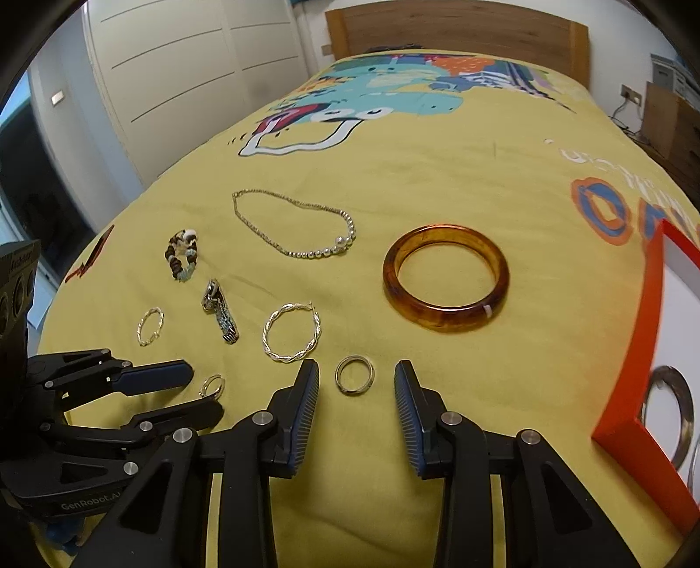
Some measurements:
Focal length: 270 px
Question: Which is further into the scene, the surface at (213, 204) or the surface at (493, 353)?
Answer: The surface at (213, 204).

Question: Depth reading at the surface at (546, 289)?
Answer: Roughly 136 millimetres.

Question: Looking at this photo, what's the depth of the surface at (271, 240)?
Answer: Roughly 213 millimetres.

